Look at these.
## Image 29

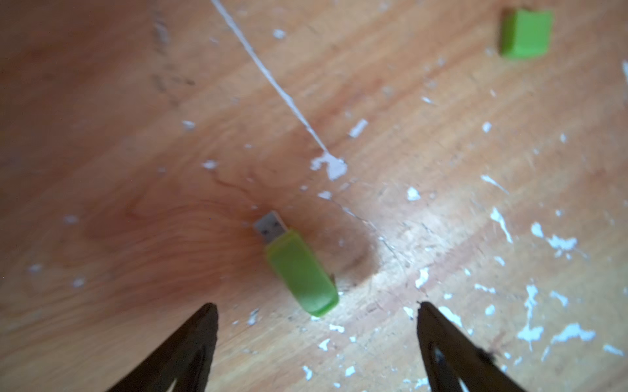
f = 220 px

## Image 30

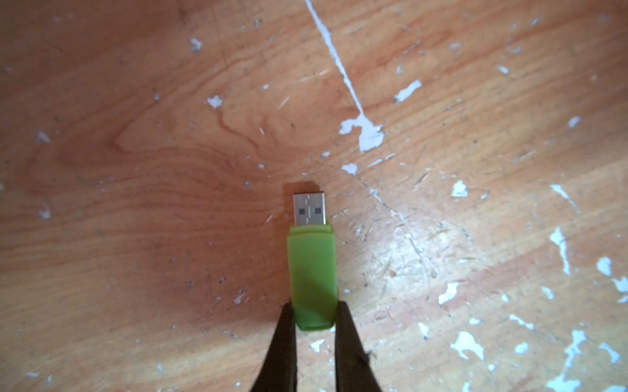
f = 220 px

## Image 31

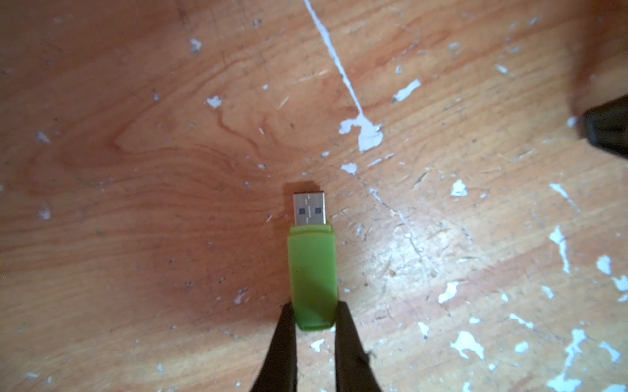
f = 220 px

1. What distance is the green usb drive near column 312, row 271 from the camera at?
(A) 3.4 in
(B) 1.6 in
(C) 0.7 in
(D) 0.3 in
A
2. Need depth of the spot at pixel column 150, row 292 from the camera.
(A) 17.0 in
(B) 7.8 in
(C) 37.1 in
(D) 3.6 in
D
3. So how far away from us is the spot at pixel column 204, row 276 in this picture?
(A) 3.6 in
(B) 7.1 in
A
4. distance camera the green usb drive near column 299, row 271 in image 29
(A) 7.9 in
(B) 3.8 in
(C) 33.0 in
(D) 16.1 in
B
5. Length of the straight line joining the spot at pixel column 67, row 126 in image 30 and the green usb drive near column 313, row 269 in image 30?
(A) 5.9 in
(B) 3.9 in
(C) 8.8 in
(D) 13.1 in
B
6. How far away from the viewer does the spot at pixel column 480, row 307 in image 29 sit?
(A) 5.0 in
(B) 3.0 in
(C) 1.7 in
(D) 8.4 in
A
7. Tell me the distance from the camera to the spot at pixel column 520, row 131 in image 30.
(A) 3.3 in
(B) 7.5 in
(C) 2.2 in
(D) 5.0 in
A
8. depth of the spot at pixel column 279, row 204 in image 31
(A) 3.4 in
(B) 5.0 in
A
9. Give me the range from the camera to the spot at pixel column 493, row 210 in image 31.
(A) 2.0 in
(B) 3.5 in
B
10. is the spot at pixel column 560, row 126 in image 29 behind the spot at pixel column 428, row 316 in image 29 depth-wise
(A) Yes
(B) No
A
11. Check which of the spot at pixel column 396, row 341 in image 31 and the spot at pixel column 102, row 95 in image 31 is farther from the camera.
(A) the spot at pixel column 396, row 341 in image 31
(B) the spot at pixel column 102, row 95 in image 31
A
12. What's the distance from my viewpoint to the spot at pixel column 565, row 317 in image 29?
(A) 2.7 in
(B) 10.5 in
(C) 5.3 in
C
